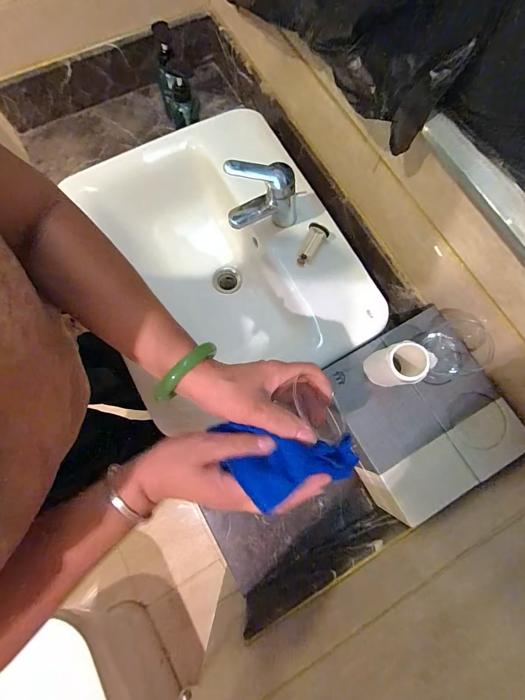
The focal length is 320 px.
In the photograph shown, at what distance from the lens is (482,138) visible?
12.82 inches

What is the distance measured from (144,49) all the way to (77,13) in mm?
129

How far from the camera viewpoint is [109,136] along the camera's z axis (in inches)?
29.65

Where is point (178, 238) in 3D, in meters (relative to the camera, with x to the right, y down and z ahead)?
(-0.179, -0.238, 0.690)

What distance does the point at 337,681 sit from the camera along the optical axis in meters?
0.304

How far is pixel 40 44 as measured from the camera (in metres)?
0.659

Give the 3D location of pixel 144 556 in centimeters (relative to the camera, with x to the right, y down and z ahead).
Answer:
(-41.8, 72.9, 114.2)

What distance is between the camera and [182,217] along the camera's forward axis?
0.680 m

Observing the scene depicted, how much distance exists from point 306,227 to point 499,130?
306mm

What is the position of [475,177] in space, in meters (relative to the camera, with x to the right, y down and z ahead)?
(0.226, -0.183, 0.343)

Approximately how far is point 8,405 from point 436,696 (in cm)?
36.7

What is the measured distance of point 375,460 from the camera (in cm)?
46.3

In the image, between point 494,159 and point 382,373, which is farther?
point 382,373

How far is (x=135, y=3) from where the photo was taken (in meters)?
0.663

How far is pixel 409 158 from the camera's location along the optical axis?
432 mm

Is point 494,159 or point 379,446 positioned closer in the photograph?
point 494,159

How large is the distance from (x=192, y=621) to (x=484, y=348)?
1.148m

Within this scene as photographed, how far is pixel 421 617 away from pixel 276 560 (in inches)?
11.08

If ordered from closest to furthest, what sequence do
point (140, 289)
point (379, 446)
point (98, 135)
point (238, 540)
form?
point (140, 289), point (379, 446), point (238, 540), point (98, 135)

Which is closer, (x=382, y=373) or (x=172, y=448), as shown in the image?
(x=172, y=448)

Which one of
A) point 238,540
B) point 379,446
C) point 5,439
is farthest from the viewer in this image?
point 238,540

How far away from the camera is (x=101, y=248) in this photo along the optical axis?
30.1 centimetres

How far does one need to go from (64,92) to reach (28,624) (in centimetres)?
95.1
